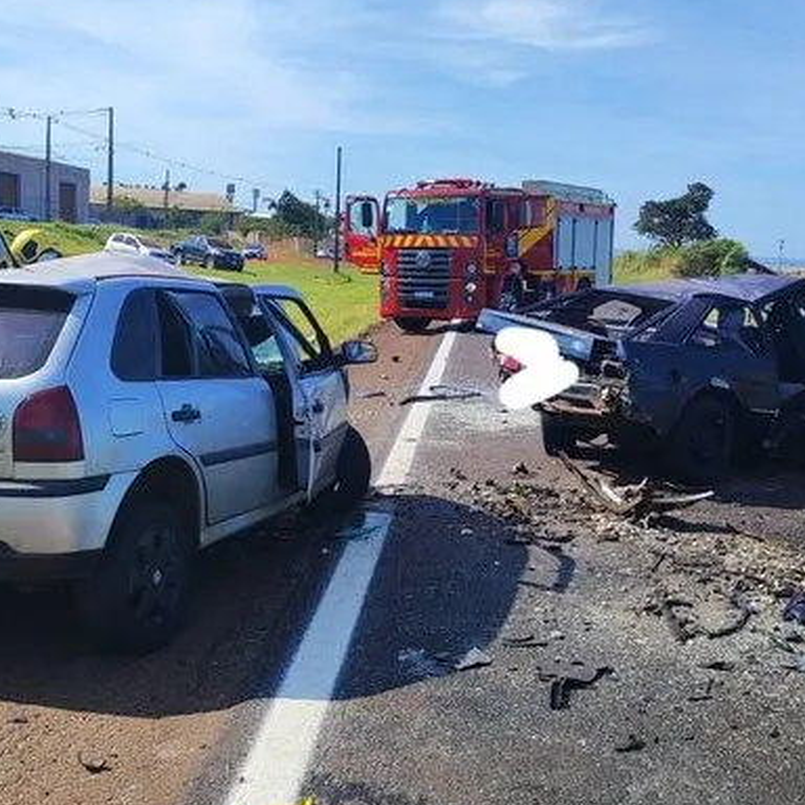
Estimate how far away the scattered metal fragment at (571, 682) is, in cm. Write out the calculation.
Edges: (536, 671), (613, 671)
Actual span ~ 31.7 cm
Apparent span = 613 - 536 = 77 px
Focal length ~ 1160 px
Depth = focal length * actual span / apparent span = 1160 * 31.7 / 77 = 477.6 cm
